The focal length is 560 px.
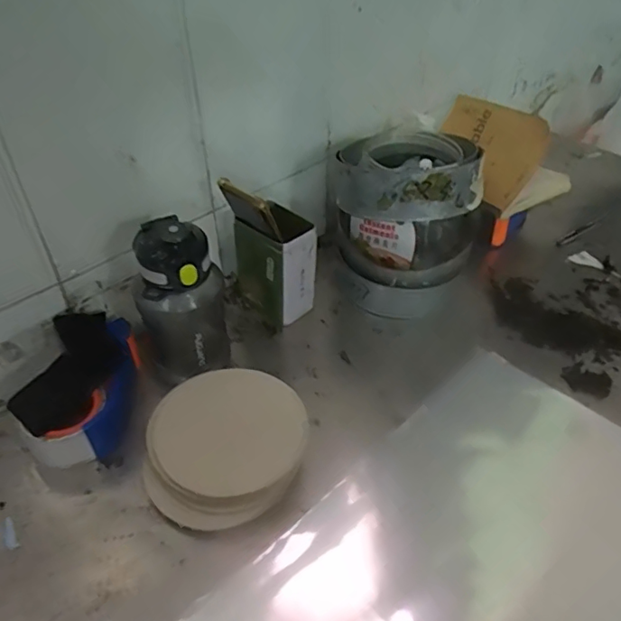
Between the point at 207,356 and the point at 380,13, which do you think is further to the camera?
the point at 380,13

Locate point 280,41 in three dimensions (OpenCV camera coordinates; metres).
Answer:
(-0.036, -0.321, 0.669)

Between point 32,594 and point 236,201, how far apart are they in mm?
442

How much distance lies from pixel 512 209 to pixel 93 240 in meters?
0.563

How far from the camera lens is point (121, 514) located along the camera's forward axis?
0.536 m

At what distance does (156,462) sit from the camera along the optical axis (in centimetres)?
52.2

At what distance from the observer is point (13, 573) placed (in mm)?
490

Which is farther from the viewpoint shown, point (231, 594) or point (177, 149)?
point (177, 149)

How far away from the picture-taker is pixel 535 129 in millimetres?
798

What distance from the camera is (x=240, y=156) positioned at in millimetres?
739

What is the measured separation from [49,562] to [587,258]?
0.783 m

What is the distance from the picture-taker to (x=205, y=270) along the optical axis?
22.14 inches

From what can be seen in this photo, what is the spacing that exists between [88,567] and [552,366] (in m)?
0.543

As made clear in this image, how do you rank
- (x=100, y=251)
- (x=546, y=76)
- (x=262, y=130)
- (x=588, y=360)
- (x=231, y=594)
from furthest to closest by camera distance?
(x=546, y=76) > (x=262, y=130) > (x=588, y=360) > (x=100, y=251) > (x=231, y=594)

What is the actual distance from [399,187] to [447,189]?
0.055 m

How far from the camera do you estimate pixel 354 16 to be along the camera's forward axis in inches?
28.93

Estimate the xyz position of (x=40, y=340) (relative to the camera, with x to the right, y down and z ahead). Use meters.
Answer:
(-0.292, 0.033, 0.605)

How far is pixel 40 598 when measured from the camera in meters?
0.470

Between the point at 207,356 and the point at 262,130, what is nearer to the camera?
the point at 207,356

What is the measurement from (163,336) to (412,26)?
0.582 metres

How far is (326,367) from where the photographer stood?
26.59 inches

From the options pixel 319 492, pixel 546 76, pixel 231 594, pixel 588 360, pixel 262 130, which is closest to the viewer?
pixel 231 594

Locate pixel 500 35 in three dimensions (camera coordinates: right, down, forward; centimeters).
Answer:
(32.5, -46.9, 95.8)
